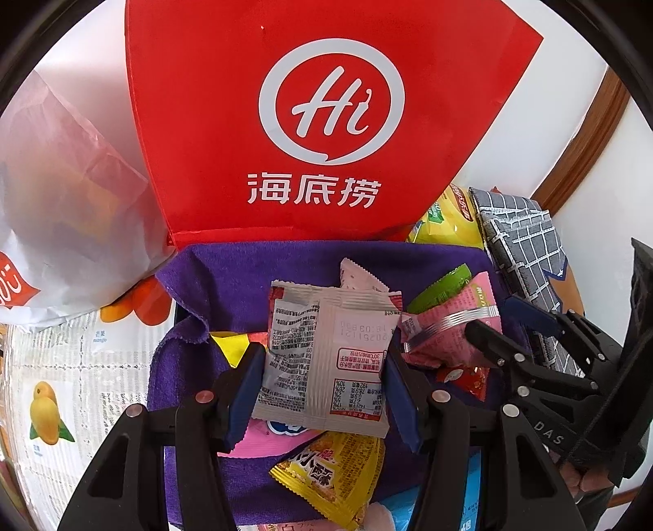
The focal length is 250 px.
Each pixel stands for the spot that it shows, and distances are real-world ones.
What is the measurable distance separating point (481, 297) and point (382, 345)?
12.2 cm

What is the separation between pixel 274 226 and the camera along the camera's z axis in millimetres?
192

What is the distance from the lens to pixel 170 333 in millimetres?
139

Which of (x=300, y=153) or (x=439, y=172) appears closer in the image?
(x=300, y=153)

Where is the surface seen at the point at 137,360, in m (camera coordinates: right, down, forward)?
(-0.151, 0.063, 0.159)

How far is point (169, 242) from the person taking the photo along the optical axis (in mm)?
208

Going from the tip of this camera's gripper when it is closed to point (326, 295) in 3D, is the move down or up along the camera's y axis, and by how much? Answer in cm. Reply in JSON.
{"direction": "up", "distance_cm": 2.9}

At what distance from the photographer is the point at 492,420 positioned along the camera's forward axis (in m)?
0.062

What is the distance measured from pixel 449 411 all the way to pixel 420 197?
0.169 m

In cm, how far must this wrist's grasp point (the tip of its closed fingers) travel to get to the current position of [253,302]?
9.6

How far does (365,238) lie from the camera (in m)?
0.224

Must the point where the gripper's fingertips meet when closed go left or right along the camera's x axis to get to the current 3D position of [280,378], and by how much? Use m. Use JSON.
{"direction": "left", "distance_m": 0.018}

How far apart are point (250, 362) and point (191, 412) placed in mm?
36

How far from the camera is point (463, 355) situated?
165 mm

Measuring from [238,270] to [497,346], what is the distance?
202 millimetres

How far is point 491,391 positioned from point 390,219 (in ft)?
0.678

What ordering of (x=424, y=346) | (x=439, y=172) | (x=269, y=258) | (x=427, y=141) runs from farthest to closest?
(x=269, y=258)
(x=424, y=346)
(x=439, y=172)
(x=427, y=141)

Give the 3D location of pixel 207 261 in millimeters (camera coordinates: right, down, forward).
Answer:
(-93, -18, 190)

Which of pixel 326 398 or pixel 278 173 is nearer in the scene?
pixel 326 398

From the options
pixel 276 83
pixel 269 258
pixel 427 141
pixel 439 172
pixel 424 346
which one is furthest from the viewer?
pixel 269 258

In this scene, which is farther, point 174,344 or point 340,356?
point 174,344

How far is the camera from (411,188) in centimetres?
17.6

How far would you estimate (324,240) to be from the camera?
213 millimetres

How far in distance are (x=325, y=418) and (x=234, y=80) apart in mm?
169

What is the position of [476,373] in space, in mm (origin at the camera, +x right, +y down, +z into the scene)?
(144, 83, 191)

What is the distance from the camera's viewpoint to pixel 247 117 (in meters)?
0.110

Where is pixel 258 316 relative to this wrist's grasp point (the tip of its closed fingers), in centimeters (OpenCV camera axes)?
(-5.2, -0.8, 7.1)
